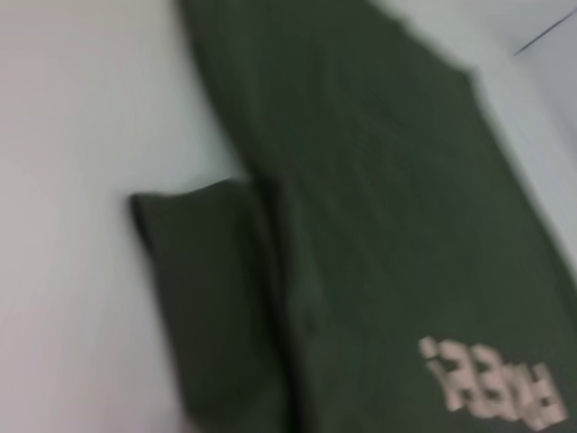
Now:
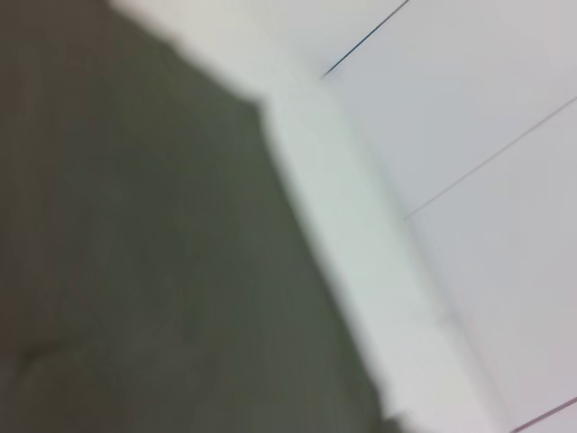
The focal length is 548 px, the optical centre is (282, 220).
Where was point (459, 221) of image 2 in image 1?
out of view
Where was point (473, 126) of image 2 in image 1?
out of view
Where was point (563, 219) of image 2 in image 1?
out of view
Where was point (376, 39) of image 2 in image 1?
out of view
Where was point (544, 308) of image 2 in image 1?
out of view
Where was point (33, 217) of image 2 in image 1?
[360, 130]
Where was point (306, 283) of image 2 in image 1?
[532, 220]
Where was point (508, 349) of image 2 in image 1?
out of view
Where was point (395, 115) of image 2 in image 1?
out of view
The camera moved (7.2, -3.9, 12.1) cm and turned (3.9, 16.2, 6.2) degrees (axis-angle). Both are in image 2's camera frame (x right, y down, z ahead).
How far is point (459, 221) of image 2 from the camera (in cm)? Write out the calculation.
In image 1: out of view, so can't triangulate
Depth ≈ 92.4 cm
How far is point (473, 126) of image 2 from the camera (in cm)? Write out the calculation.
In image 1: out of view, so can't triangulate
Depth ≈ 95.0 cm
